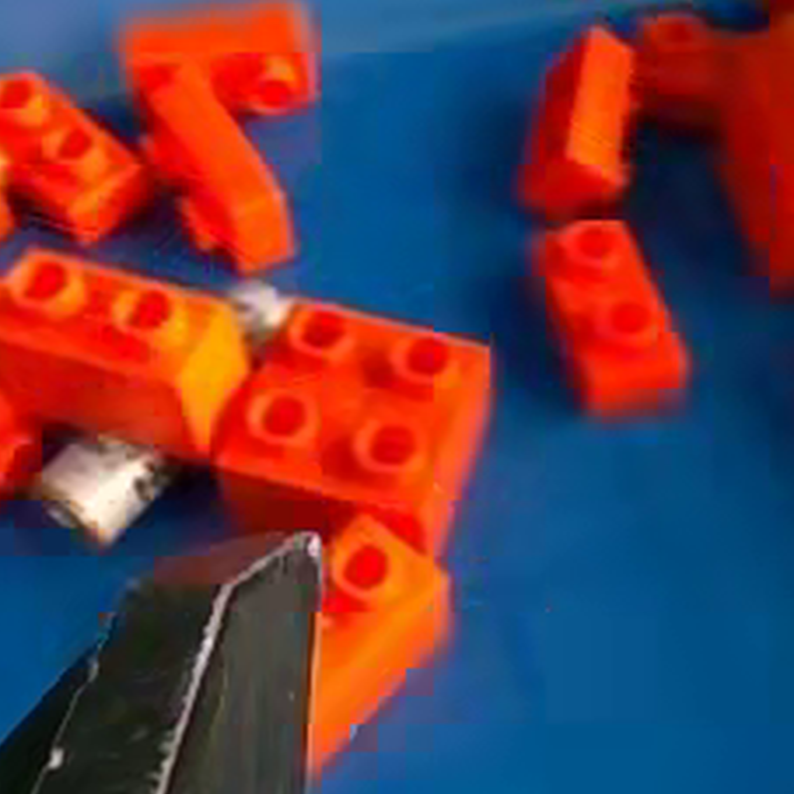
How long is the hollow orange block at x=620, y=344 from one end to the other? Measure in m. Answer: I'd say 0.032 metres.
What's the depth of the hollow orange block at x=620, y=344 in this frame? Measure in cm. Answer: Roughly 20.6 centimetres from the viewpoint.
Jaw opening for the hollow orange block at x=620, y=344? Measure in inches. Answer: Roughly 0.6 inches.
